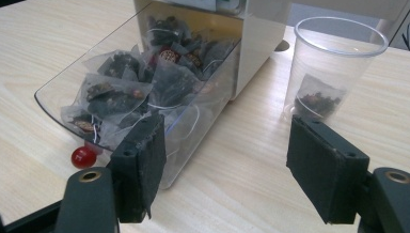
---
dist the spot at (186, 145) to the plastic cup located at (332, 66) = 5 inches
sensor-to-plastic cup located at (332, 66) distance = 7 inches
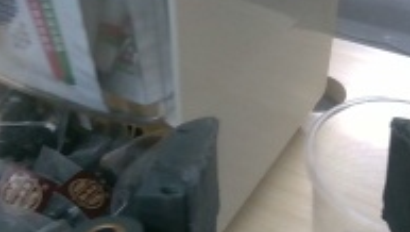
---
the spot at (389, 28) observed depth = 65 inches
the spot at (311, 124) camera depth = 12 inches
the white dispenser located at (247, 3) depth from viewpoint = 6 inches
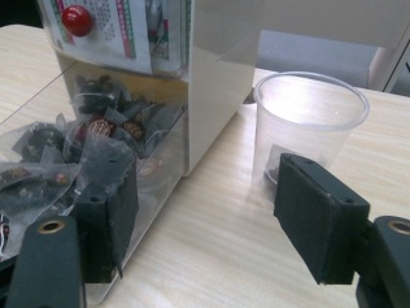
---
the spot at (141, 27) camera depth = 6 inches
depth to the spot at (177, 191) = 10 inches
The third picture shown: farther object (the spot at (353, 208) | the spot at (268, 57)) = The spot at (268, 57)
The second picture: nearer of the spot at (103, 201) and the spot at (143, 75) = The spot at (143, 75)
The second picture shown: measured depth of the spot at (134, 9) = 5 inches
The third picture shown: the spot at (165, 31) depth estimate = 7 inches
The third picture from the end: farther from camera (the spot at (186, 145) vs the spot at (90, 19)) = The spot at (90, 19)
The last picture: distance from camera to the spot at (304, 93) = 8 inches
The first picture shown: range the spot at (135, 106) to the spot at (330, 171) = 6 inches
